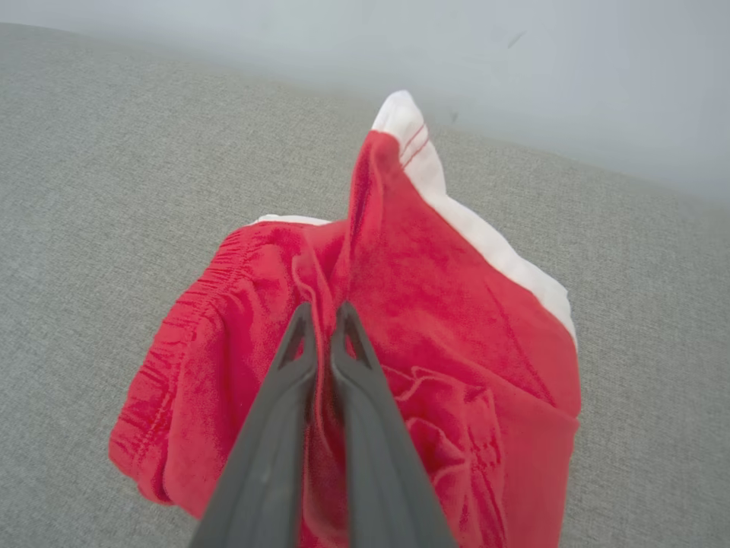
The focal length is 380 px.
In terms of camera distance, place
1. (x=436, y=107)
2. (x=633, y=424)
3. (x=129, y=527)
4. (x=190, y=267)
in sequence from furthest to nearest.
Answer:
(x=436, y=107) → (x=190, y=267) → (x=633, y=424) → (x=129, y=527)

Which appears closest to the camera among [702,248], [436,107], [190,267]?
[190,267]

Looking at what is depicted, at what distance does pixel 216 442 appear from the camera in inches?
4.62

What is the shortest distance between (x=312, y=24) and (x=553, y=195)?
31.8cm

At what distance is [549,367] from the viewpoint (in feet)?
0.515

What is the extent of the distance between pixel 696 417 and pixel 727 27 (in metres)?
0.314

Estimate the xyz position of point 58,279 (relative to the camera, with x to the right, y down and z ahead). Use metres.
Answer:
(-0.168, 0.002, 0.189)

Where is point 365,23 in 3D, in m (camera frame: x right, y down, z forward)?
(0.000, -0.248, 0.381)

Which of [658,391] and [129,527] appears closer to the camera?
[129,527]

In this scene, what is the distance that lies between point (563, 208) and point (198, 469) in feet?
0.756

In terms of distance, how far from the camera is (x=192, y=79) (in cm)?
28.6

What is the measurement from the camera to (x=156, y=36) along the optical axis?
46.2 centimetres

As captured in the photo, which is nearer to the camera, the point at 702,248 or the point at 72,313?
the point at 72,313

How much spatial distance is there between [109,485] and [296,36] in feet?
1.450

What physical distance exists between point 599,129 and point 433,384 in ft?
1.249

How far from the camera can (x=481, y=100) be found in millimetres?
406

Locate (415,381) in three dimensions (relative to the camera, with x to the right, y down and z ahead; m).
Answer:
(0.018, 0.039, 0.132)

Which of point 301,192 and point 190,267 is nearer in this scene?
point 190,267

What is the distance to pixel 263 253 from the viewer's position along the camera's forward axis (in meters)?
0.151

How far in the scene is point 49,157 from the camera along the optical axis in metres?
0.236

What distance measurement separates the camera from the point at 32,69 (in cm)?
29.7

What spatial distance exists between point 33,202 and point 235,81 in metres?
0.164

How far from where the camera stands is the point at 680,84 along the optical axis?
0.337 metres
